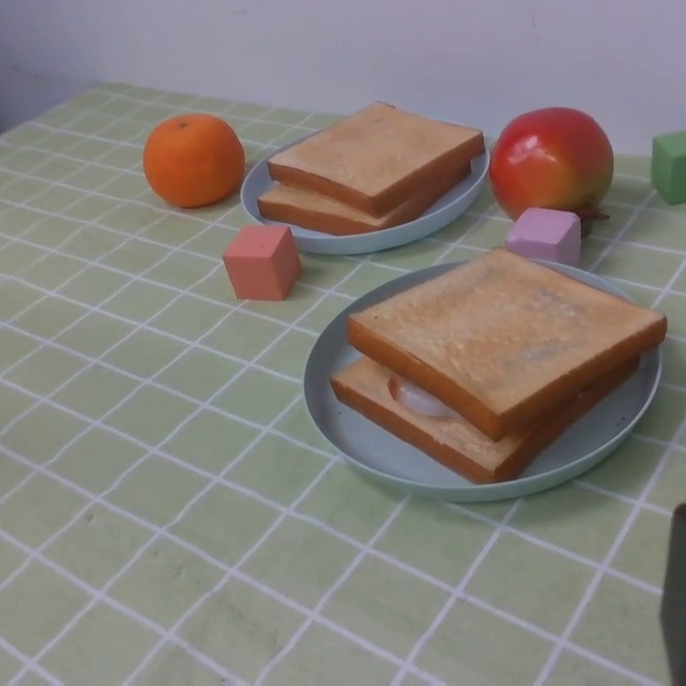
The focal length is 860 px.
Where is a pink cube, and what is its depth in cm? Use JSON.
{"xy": [545, 232], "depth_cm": 51.3}
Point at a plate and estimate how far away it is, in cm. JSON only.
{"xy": [380, 455], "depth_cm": 43.7}
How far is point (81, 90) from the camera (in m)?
1.024
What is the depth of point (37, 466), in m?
0.480
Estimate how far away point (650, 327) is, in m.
0.422
